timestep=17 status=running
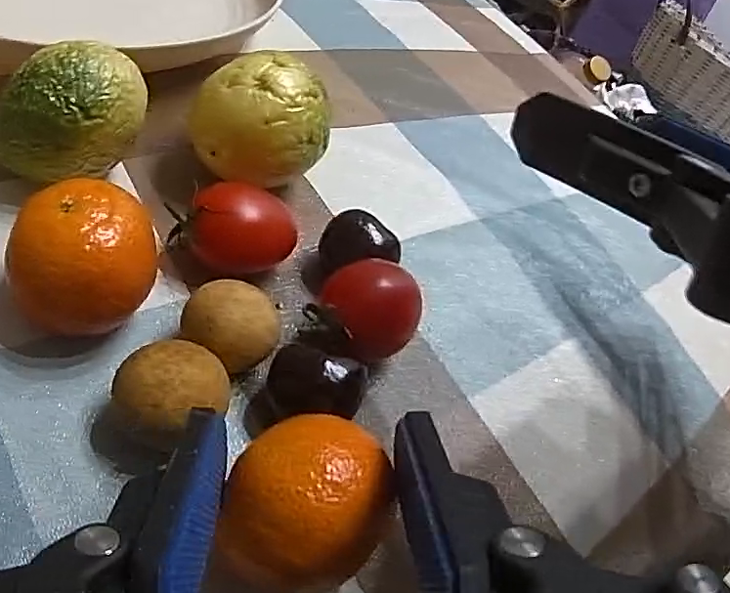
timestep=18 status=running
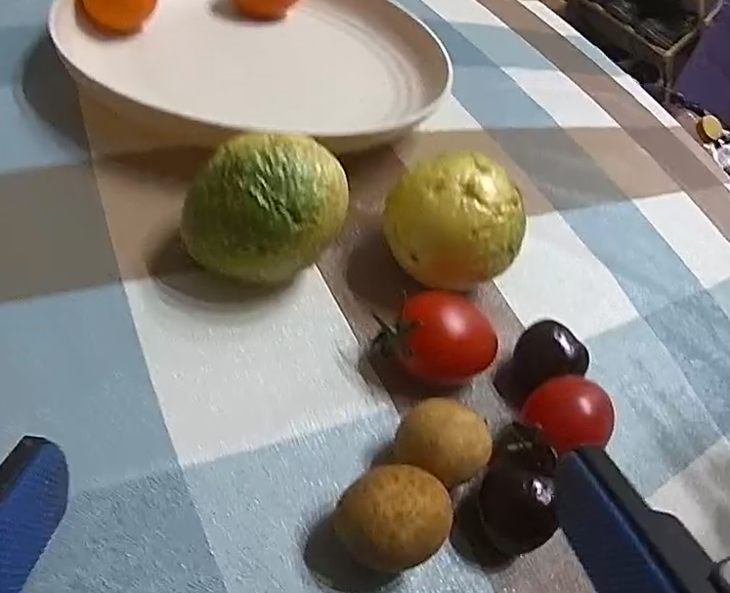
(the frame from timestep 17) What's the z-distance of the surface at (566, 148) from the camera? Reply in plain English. The camera sees the surface at (566, 148) at a depth of 174 millimetres.
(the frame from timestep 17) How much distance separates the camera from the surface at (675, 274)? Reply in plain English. The distance from the camera to the surface at (675, 274) is 329 millimetres.
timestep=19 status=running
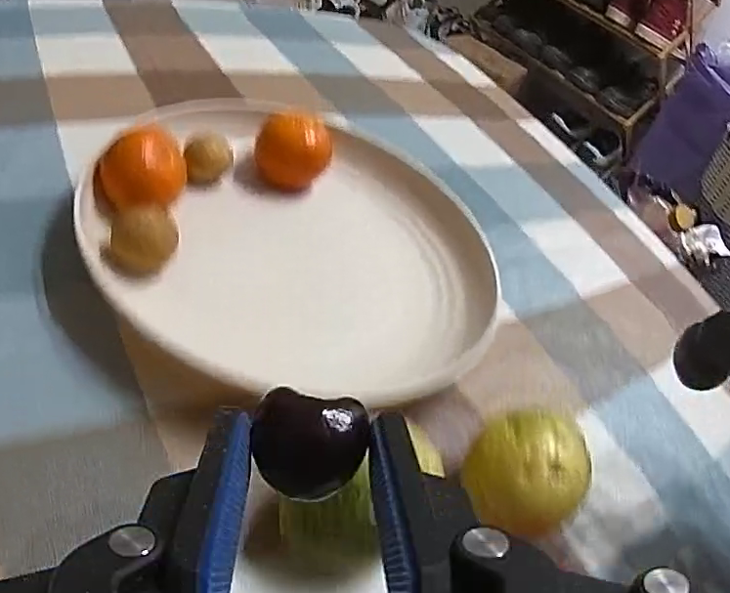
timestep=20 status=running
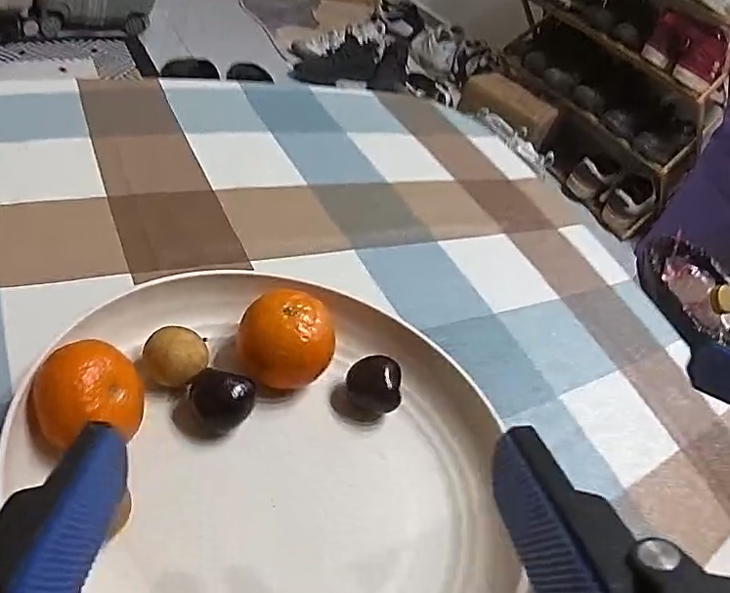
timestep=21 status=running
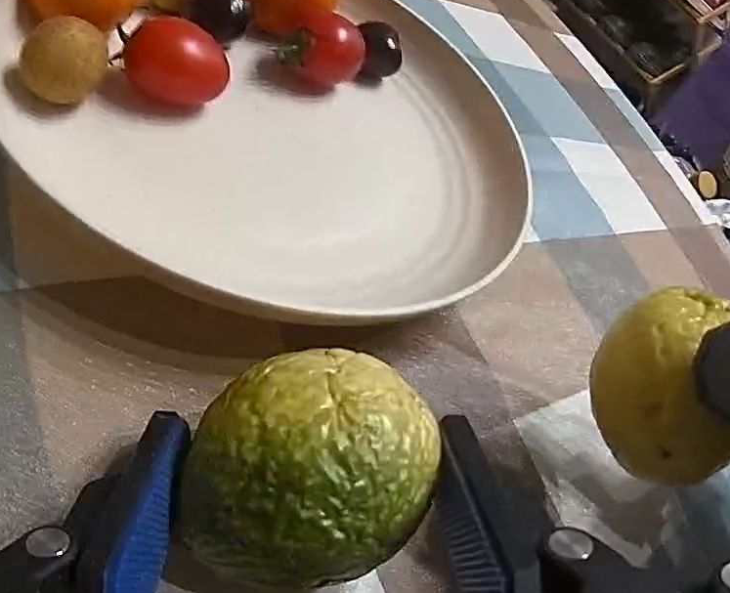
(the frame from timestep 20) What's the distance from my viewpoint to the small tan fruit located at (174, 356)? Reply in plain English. The small tan fruit located at (174, 356) is at a depth of 256 millimetres.
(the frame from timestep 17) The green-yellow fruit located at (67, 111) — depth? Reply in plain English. From the lens, the green-yellow fruit located at (67, 111) is about 165 millimetres away.
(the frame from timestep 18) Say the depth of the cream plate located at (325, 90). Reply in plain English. Along the camera's viewing axis, the cream plate located at (325, 90) is 319 millimetres out.
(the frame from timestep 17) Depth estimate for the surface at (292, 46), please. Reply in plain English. Seen from the camera, the surface at (292, 46) lies at a depth of 325 millimetres.
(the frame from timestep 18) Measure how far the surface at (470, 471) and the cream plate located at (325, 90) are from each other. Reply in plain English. The estimated distance from the cream plate located at (325, 90) to the surface at (470, 471) is 227 millimetres.
